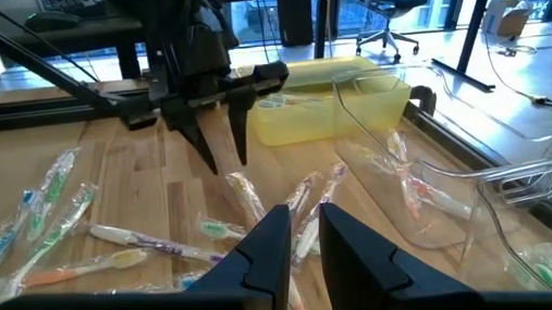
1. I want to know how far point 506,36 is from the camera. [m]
~3.717 m.
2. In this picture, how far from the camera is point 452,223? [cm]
~39.2 cm.
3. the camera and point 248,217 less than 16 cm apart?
No.
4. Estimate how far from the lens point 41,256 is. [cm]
~34.4 cm.
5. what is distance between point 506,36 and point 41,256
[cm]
~452.1 cm.
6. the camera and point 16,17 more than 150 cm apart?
No.
